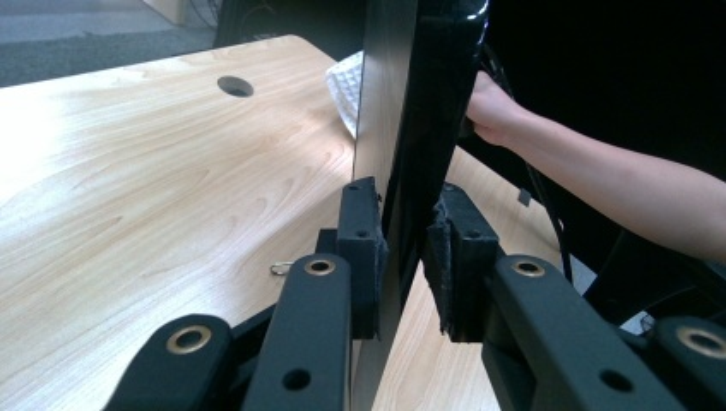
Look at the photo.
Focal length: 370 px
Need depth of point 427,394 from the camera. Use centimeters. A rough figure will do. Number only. 32
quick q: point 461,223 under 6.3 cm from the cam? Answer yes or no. no
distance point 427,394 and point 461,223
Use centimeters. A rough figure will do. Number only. 28
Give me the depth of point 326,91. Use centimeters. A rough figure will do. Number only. 60
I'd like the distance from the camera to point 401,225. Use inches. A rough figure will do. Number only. 4
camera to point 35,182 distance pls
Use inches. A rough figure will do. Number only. 12
